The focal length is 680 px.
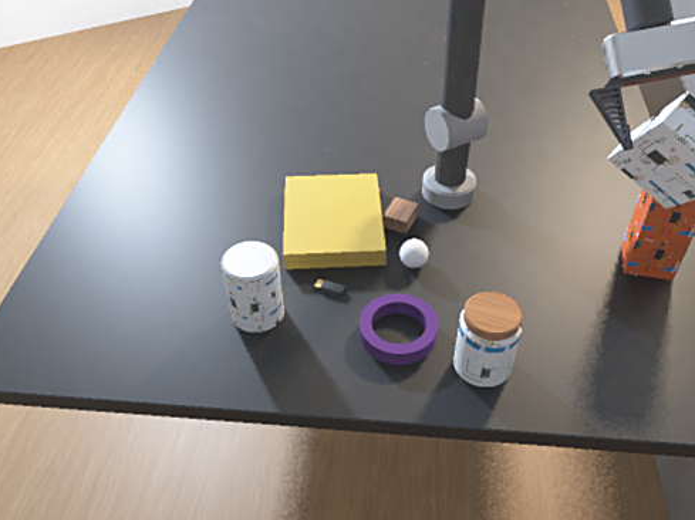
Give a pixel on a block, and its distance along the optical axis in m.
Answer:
(400, 215), 1.086 m

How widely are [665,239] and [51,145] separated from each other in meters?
2.215

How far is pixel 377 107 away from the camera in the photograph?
136.3 cm

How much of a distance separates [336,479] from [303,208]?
74.6 cm

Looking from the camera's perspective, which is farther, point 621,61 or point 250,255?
point 250,255

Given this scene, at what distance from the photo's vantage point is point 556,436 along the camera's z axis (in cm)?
82.5

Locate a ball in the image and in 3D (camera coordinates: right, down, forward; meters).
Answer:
[414,253], at (0.099, -0.010, 1.005)

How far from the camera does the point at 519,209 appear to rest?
3.710 ft

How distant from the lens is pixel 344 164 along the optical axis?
122.8cm

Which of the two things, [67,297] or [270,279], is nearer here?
[270,279]

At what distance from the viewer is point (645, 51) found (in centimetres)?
69.2

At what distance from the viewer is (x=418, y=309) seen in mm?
944

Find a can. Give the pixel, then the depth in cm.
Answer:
(253,286), 88.0 cm

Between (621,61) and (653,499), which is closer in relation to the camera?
(621,61)

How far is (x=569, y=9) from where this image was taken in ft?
5.521

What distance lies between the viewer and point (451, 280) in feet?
3.329

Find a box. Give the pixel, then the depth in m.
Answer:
(333, 222), 1.065 m

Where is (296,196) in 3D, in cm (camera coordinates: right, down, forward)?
(-8.3, -10.3, 111.2)

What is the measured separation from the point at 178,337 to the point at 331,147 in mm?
495

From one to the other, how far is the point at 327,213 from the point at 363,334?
24.8cm

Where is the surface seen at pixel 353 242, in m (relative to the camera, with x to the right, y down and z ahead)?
(0.009, -0.027, 1.032)
